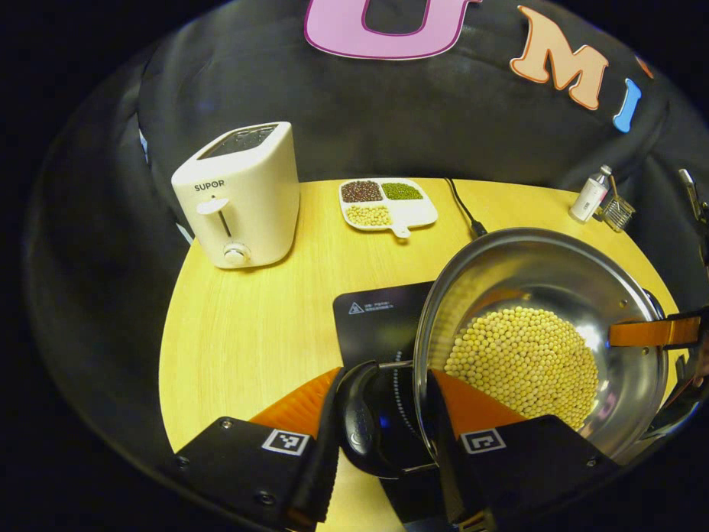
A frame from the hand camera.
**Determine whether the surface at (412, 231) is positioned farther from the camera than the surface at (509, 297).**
yes

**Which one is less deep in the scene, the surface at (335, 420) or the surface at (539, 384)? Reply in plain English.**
The surface at (335, 420) is the nearer one.

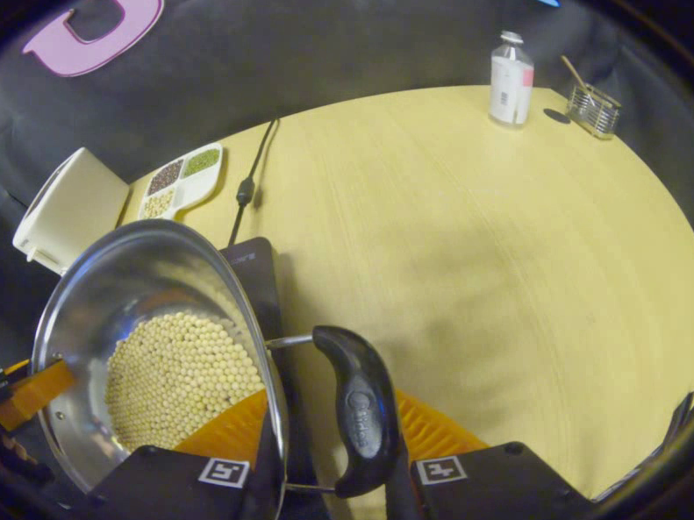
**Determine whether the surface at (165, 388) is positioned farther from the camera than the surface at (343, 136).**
no

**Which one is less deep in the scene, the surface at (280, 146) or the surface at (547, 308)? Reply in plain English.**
The surface at (547, 308) is the nearer one.

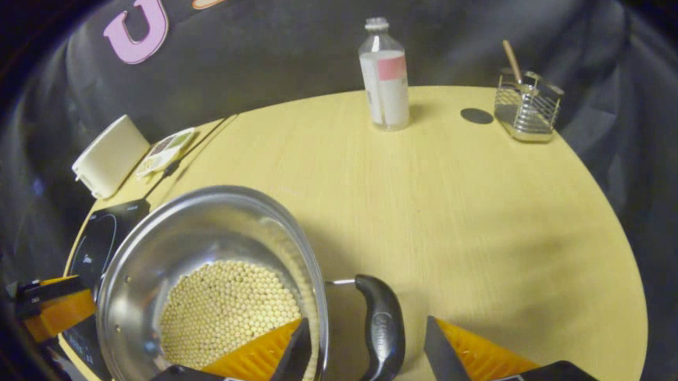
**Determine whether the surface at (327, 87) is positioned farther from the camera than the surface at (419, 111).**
yes

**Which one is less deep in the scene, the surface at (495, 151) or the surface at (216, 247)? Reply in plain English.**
The surface at (216, 247) is the nearer one.

